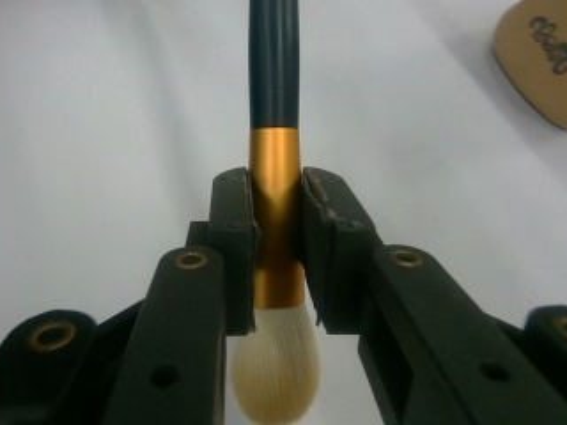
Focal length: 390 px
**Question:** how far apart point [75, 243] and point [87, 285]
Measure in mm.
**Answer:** 21 mm

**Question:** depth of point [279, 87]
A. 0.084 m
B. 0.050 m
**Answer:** A

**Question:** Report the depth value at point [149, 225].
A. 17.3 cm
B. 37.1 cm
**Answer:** A

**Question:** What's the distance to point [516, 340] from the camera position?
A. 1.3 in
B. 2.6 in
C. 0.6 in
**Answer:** B

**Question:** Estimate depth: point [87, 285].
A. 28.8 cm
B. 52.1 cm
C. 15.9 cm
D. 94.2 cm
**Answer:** C

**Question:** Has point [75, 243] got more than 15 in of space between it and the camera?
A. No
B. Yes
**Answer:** A

